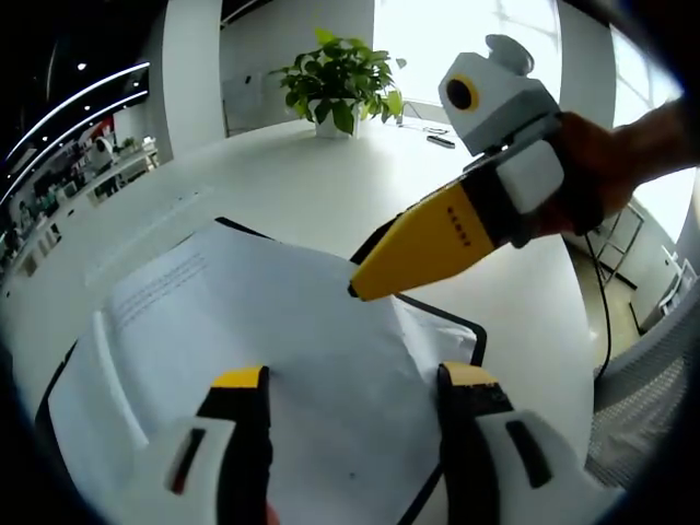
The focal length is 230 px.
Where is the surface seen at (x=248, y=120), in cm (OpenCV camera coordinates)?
(-143.7, -194.8, 251.2)

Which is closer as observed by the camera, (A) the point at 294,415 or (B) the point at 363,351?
(A) the point at 294,415

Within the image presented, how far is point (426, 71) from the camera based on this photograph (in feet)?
4.981

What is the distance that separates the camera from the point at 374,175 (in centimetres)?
36.9

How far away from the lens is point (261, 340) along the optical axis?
13.1 centimetres

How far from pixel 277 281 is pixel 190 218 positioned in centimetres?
21.4

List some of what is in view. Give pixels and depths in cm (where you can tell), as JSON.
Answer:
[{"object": "sheet", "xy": [286, 329], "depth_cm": 13.8}, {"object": "potted plant", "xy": [340, 82]}]

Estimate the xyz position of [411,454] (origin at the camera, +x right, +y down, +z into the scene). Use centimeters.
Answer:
(2.9, 9.4, 8.1)

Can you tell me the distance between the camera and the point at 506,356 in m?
0.129

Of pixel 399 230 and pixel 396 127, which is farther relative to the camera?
pixel 396 127

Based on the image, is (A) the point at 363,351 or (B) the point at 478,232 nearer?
(B) the point at 478,232

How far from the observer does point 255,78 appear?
2.031 metres

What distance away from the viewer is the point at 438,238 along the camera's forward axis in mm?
76

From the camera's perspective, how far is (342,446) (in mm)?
85

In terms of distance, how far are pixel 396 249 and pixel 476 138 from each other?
115 mm

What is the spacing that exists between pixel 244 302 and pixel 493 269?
0.739 ft

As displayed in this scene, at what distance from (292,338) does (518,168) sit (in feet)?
0.481

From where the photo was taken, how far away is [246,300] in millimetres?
156
